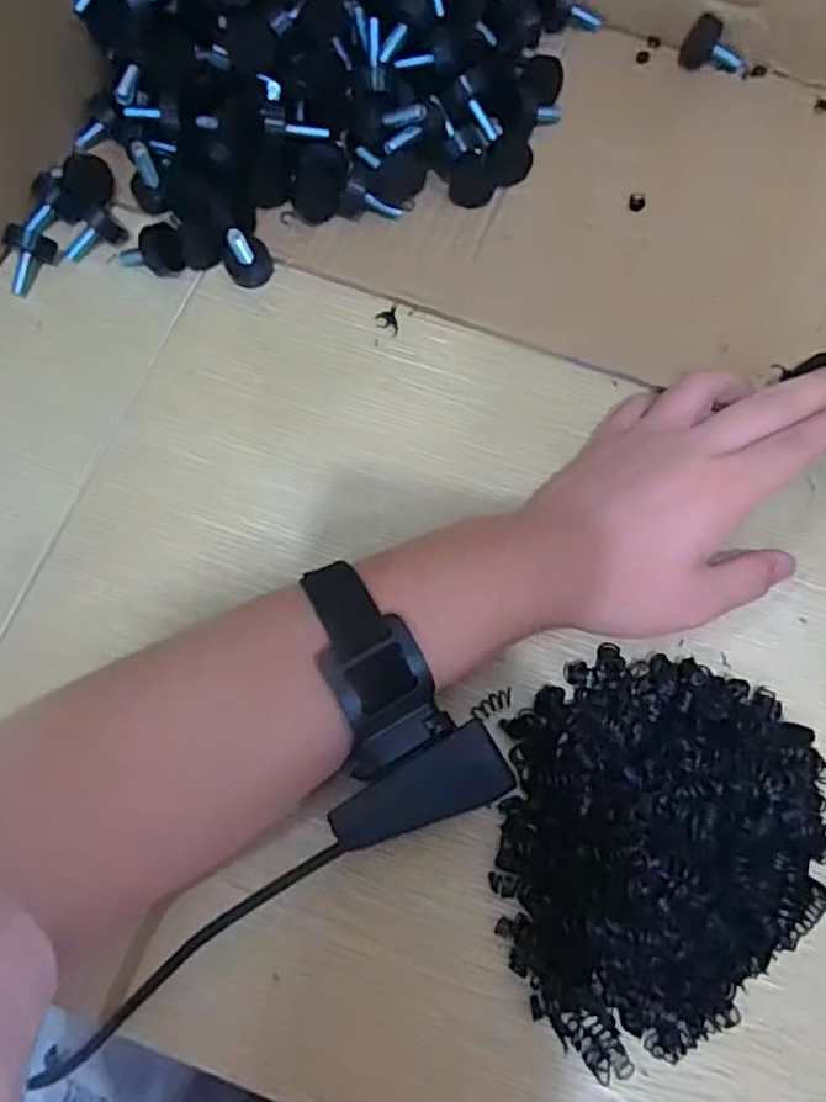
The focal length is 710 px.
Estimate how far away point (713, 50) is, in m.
0.402
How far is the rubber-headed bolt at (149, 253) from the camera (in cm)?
37.6
